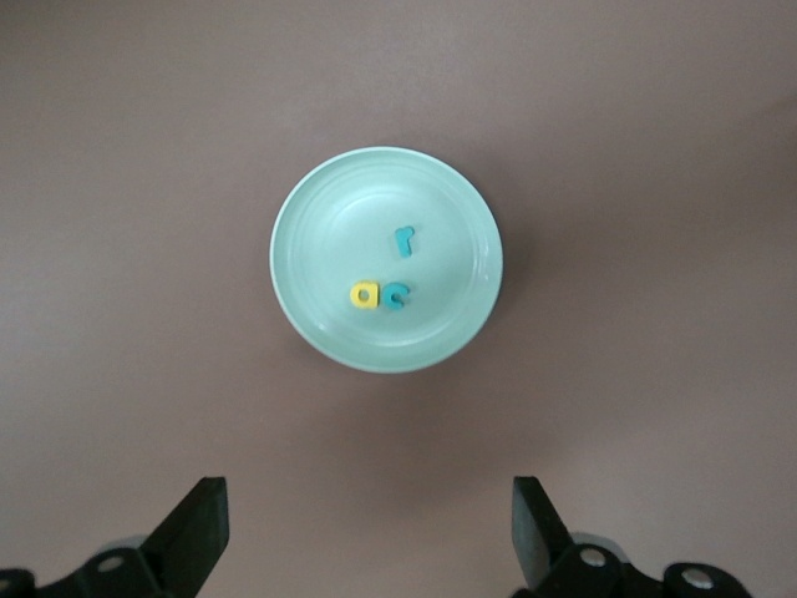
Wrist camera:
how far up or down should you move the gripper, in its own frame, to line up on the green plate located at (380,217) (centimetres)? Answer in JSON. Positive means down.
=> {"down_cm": -11.5}
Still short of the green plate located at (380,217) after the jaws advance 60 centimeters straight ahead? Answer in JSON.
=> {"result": false}
